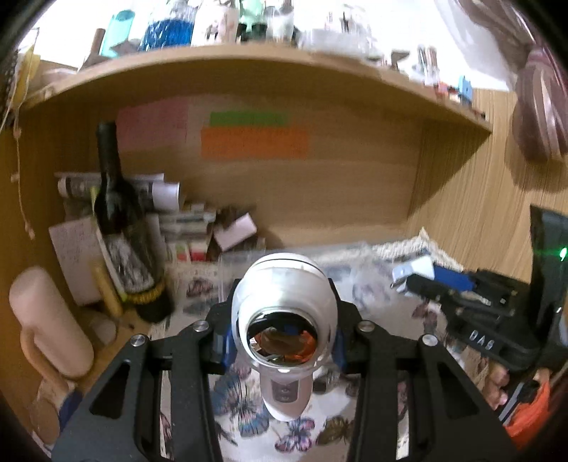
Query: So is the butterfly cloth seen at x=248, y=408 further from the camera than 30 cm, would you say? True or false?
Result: False
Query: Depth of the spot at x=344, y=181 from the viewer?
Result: Around 46.3 cm.
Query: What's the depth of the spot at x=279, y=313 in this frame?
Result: 7.2 cm from the camera.
